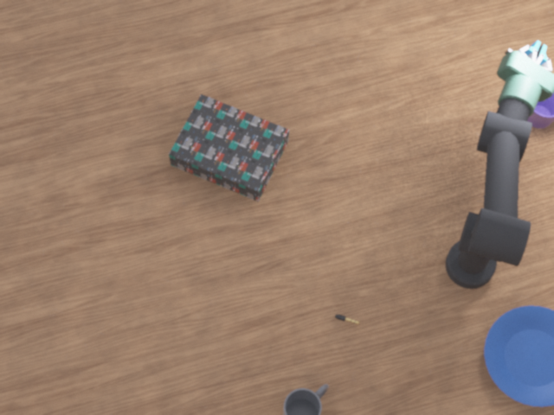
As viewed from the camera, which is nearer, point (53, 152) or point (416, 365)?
point (416, 365)

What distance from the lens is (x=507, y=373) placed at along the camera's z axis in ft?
7.27

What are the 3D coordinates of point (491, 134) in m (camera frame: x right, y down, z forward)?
(0.406, -0.138, 2.061)

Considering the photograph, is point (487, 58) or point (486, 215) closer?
point (486, 215)

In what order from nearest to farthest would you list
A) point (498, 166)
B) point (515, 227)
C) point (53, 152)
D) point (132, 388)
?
point (515, 227), point (498, 166), point (132, 388), point (53, 152)

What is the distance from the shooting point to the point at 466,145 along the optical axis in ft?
7.93

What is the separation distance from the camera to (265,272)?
2.30 meters

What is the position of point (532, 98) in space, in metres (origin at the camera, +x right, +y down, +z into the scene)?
(0.494, -0.211, 2.102)

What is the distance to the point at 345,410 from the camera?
2.19 meters

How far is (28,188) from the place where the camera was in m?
2.37

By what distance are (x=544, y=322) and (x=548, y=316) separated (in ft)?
0.06

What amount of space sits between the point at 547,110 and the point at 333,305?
671 mm

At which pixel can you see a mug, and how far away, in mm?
[305,401], 2192 mm

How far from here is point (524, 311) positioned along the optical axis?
225.1 centimetres

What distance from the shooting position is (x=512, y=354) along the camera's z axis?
223.3cm

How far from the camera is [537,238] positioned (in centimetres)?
233.5

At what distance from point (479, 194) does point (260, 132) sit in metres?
0.49

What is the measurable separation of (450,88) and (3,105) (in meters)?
1.01
